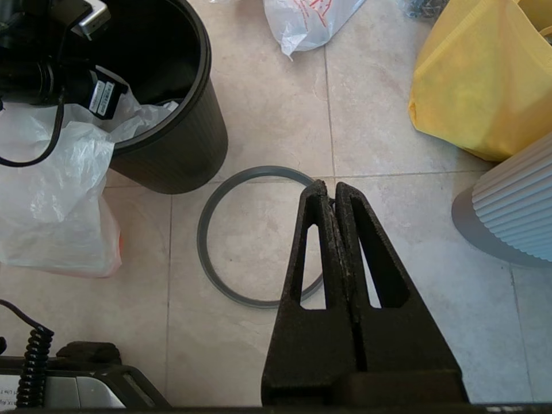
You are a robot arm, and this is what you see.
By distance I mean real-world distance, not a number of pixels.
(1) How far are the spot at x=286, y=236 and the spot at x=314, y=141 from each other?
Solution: 18.4 cm.
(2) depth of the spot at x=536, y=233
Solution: 46.8 cm.
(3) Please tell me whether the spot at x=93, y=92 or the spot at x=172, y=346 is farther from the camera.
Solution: The spot at x=172, y=346.
